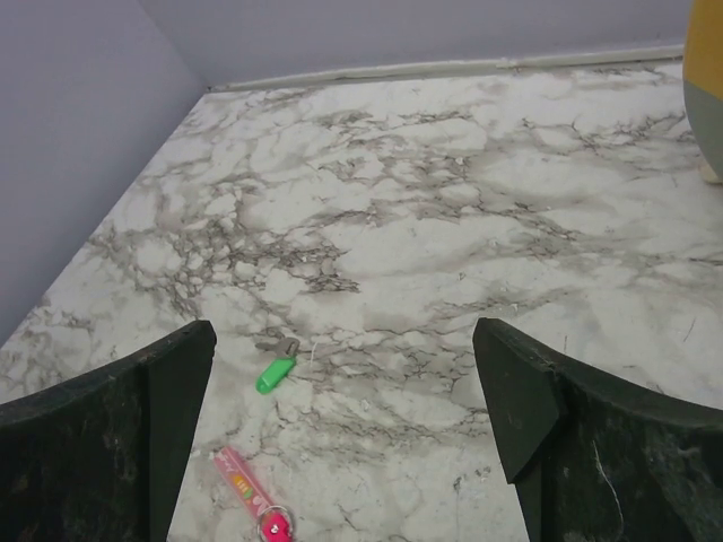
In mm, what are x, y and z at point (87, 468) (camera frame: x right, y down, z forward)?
(-50, 35, 80)

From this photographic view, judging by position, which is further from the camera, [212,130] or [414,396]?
[212,130]

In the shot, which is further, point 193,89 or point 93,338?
point 193,89

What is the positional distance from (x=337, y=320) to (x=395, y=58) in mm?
425

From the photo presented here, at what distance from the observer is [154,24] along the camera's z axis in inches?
32.00

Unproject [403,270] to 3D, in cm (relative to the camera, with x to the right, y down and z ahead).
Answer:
(4.0, -0.3, 44.3)

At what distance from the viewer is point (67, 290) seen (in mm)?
679

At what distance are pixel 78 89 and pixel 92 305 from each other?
37.6 cm

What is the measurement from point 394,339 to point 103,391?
0.330m

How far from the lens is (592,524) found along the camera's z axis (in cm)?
7.9

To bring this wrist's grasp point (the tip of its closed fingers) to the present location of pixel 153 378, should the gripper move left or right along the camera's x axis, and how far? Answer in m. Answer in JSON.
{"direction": "left", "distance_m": 0.043}

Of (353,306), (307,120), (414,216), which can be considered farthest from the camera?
(307,120)

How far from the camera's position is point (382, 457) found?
0.351 metres

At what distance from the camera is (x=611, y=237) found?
373mm

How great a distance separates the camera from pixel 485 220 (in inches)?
17.12

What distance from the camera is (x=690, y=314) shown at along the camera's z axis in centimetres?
31.8

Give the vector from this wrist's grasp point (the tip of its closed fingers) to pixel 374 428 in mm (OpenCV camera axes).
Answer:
(16, 110, 218)

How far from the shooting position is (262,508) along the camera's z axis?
1.187 feet

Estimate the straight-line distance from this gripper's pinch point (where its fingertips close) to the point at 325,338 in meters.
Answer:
0.292

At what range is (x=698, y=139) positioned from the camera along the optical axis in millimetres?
331

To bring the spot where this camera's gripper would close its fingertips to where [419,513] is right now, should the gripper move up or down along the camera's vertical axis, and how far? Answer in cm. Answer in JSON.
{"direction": "down", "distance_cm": 15.5}

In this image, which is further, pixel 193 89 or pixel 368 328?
pixel 193 89

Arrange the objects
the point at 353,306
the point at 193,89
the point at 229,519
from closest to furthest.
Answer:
1. the point at 229,519
2. the point at 353,306
3. the point at 193,89

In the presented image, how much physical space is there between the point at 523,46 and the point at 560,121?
147mm

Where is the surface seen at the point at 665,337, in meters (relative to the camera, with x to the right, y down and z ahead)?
(0.218, 0.046, 0.317)

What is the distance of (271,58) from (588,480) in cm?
82.5

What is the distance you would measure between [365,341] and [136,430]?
0.324 metres
